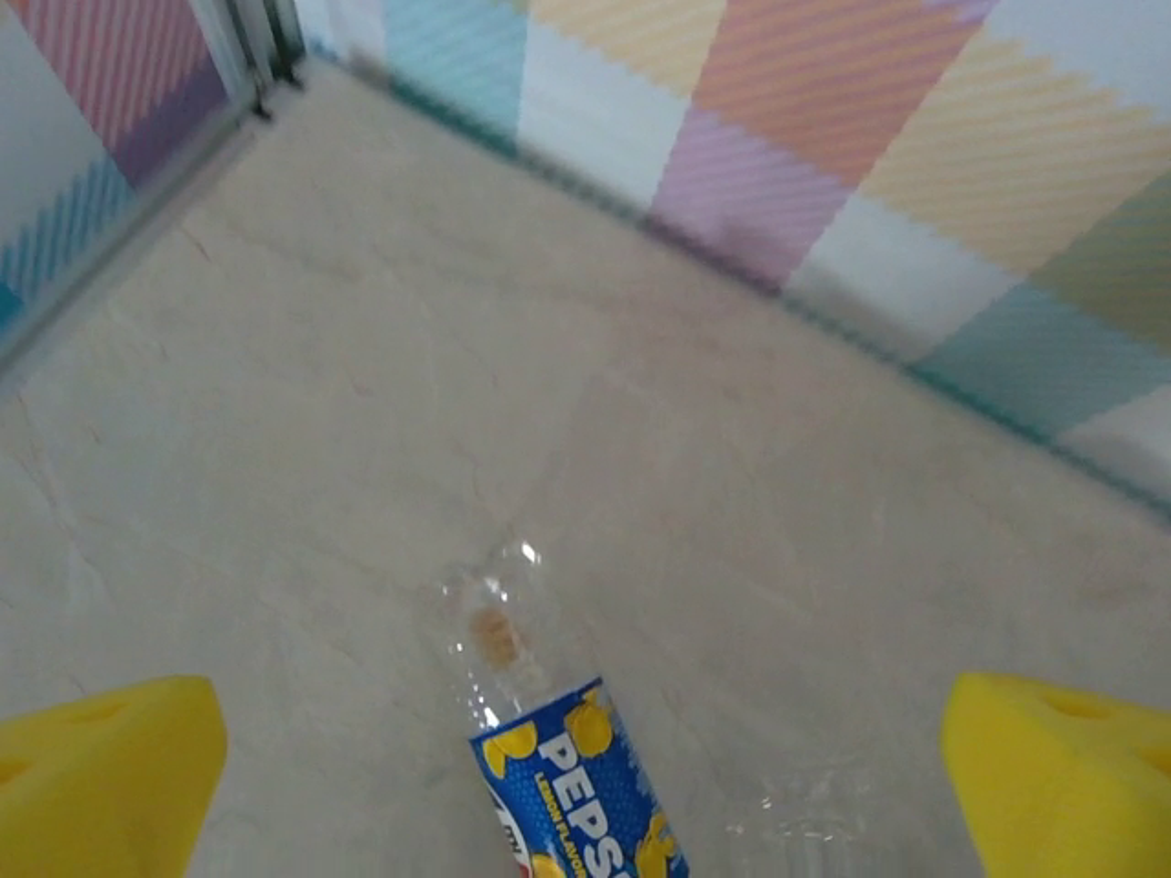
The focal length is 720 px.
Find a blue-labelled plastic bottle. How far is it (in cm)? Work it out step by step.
Location: (579, 813)
Edges: (479, 764), (612, 703)
Span in pixels = √((612 - 479)² + (764 - 703)²) = 146 px
Real span ≈ 5.4 cm
Depth = focal length × real span / span in pixels = 720 × 5.4 / 146 = 26.6 cm
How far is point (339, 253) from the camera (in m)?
0.370
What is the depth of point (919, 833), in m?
0.316
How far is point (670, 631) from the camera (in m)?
0.330
